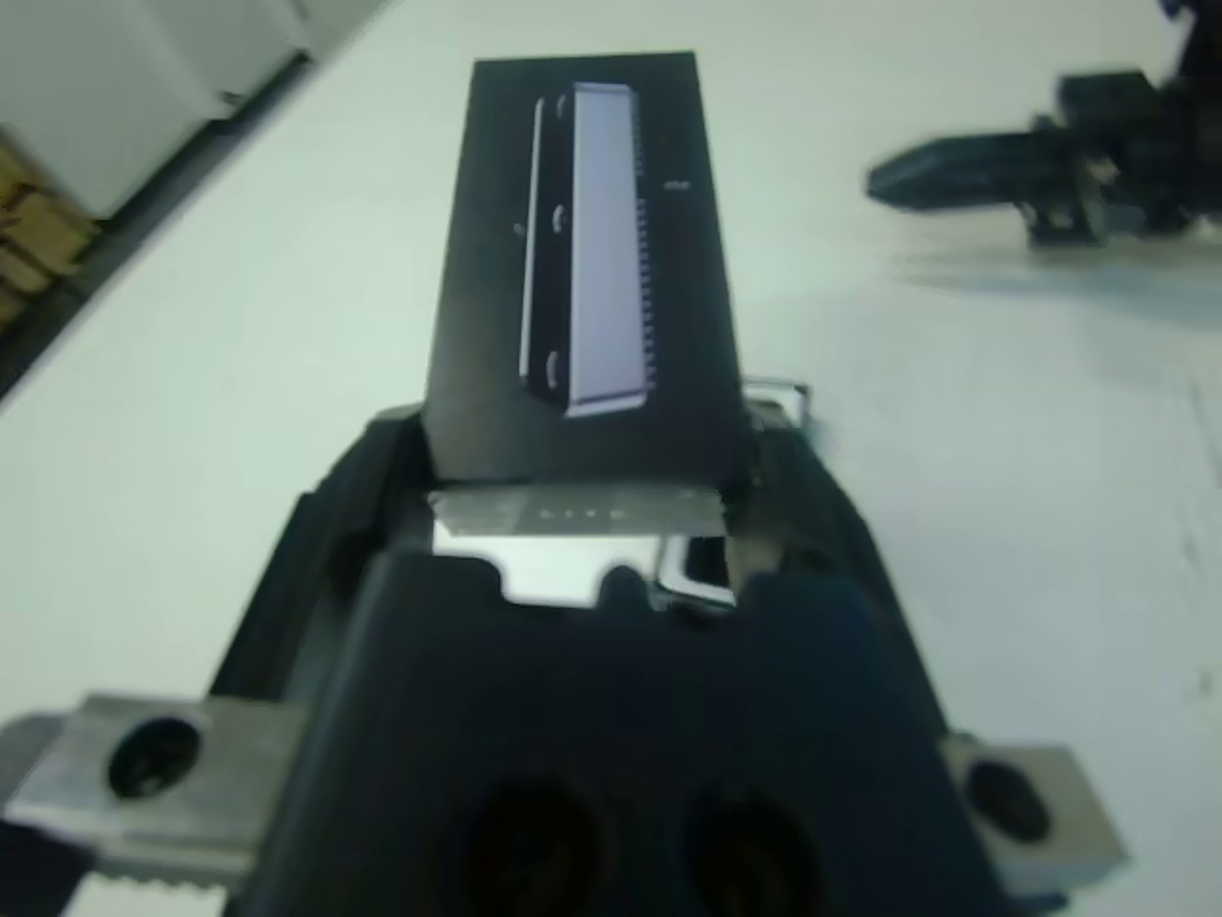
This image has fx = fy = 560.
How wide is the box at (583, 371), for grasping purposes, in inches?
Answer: 2.1
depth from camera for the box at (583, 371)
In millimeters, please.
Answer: 98
